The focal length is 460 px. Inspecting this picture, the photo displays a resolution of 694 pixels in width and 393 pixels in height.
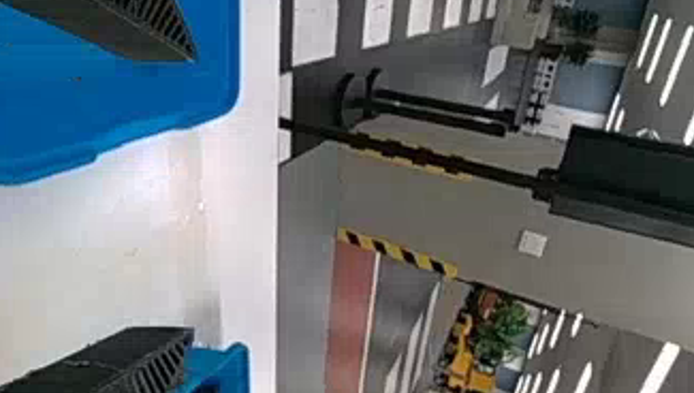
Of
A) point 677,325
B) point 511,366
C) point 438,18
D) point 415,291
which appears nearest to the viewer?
point 677,325

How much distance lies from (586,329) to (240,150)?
8025 millimetres

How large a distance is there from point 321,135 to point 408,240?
110.9 cm

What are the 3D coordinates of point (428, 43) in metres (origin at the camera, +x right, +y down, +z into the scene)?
(0.654, -1.234, 3.697)

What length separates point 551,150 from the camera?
270.5 cm

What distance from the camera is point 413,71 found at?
3.565 meters

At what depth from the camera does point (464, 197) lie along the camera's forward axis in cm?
250.0

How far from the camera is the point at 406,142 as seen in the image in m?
2.641

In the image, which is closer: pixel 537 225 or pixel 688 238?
pixel 688 238

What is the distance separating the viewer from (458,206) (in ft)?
8.310

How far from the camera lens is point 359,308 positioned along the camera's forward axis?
3.913 meters

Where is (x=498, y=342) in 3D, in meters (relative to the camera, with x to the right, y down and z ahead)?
(3.424, 3.310, 10.307)

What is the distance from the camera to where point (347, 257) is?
10.821 ft

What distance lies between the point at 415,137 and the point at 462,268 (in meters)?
0.807

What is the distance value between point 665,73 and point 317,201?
23.462ft

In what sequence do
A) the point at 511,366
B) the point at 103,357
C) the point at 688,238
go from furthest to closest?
the point at 511,366 > the point at 688,238 > the point at 103,357

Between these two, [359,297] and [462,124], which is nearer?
[462,124]

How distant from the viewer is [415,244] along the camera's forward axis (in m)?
2.732

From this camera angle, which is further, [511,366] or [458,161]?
[511,366]

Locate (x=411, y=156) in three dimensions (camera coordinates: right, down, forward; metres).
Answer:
(0.243, -0.150, 1.745)

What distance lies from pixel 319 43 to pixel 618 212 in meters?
1.464

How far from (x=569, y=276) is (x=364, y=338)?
2.361 m

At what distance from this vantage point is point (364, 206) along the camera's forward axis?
9.173ft
